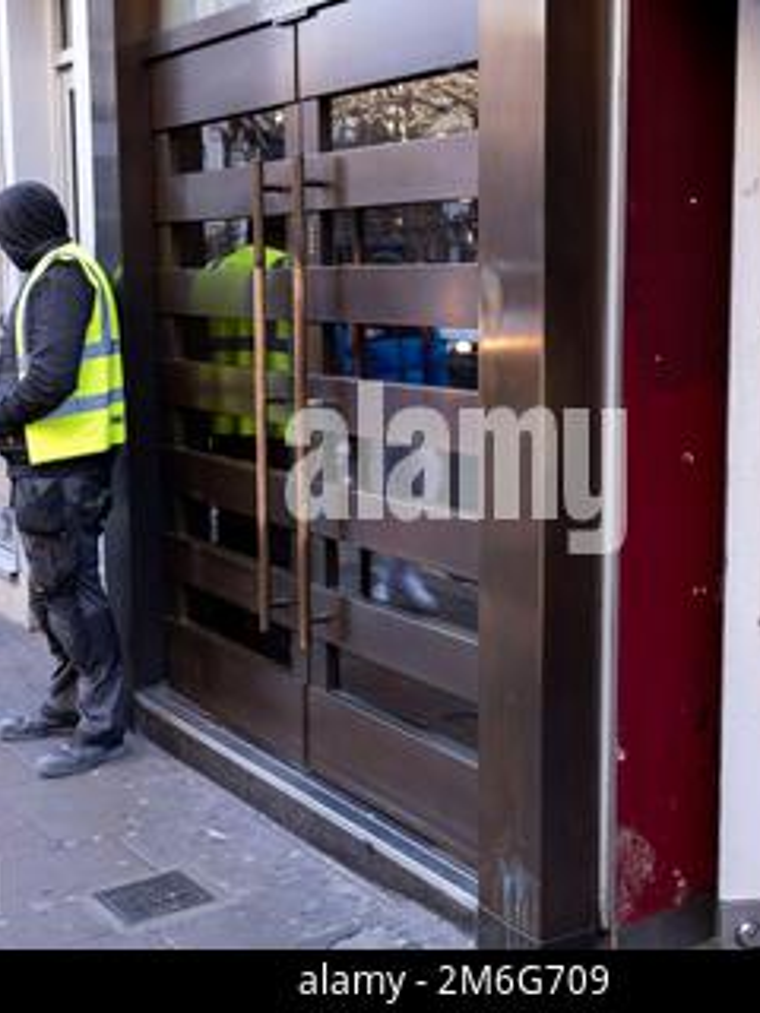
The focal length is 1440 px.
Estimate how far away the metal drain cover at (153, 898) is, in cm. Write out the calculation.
Edges: (93, 895), (214, 900)
Actual size: about 33.0 cm
Apparent size = sqrt((214 - 93)^2 + (900 - 895)^2) = 121 px
Distance = focal length * actual size / apparent size = 1440 * 33.0 / 121 = 392.7 cm
